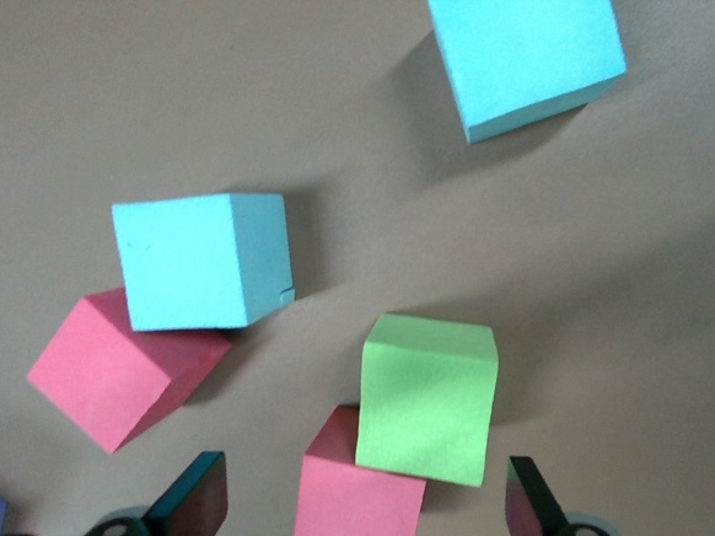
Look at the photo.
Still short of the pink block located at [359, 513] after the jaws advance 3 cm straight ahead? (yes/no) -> yes
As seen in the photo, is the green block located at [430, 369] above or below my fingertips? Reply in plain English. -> The green block located at [430, 369] appears above the fingertips in the photo.
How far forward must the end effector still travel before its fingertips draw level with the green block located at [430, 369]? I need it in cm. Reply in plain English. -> Still 4.6 cm.
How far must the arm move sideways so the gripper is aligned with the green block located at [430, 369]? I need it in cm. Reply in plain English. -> Roughly 2.5 cm right for the green block located at [430, 369].
